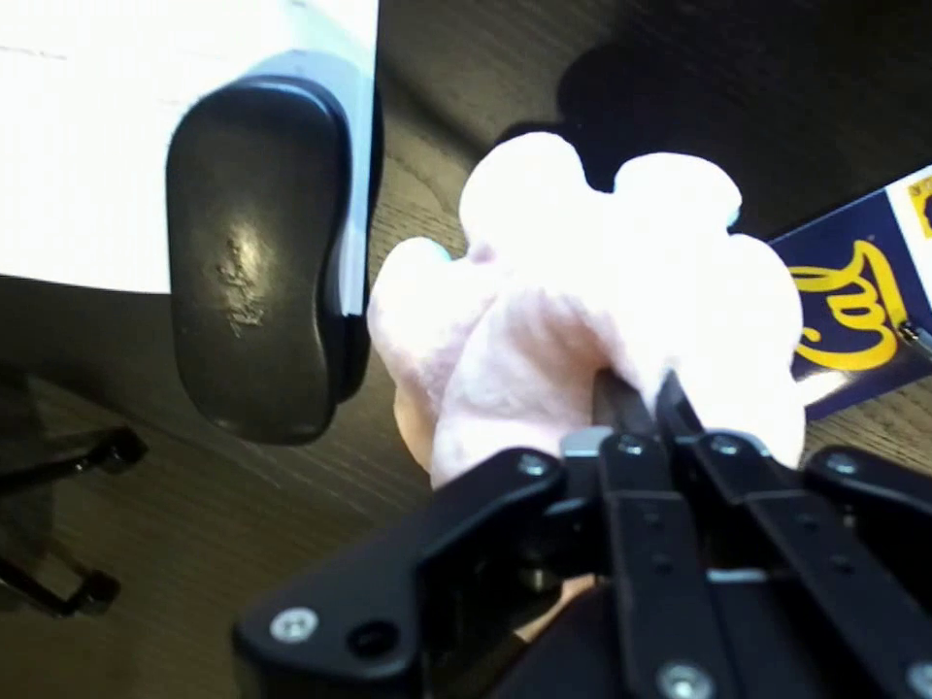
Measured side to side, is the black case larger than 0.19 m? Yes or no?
No.
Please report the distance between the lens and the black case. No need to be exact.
0.30 m.
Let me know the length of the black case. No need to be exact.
0.18 m.
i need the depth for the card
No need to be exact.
0.32 m.
